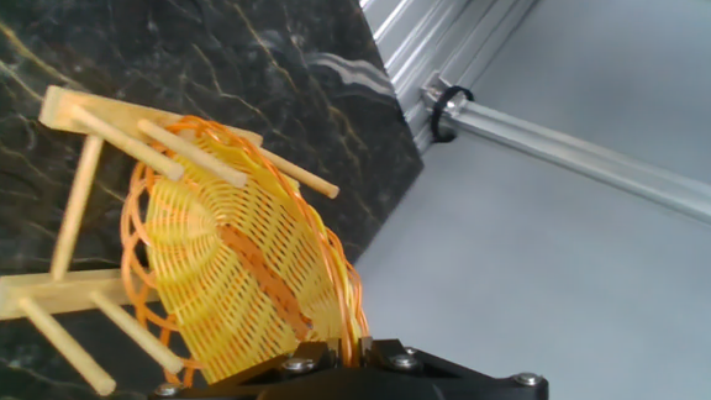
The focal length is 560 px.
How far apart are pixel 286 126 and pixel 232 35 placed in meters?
0.105

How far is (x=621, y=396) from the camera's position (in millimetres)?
667

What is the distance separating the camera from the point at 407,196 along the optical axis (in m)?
0.872

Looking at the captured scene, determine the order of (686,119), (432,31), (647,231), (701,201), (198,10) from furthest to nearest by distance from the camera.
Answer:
(686,119) > (647,231) > (432,31) > (701,201) > (198,10)

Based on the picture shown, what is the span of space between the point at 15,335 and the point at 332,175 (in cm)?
30.4

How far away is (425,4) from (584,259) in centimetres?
41.1

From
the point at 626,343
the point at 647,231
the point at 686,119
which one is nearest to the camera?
the point at 626,343

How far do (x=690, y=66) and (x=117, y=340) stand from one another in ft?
2.927

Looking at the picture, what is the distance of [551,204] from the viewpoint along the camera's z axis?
805 millimetres

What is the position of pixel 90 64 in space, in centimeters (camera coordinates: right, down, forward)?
(-14.9, -7.6, 31.7)

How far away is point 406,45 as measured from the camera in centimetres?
57.5

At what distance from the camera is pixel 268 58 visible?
1.393 ft

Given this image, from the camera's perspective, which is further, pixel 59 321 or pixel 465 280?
pixel 465 280

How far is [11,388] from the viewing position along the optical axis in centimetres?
36.6

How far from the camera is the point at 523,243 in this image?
2.581 ft

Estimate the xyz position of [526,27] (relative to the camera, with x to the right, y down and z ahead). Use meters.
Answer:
(0.302, -0.304, 0.982)

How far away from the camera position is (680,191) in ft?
1.654

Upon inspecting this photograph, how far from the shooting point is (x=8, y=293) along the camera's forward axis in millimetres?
311

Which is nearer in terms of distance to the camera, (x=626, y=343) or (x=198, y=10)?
(x=198, y=10)

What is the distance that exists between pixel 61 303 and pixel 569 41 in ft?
2.896

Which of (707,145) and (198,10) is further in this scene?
(707,145)

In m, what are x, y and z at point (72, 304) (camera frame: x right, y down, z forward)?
(-0.170, 0.063, 0.339)

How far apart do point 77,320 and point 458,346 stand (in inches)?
19.59
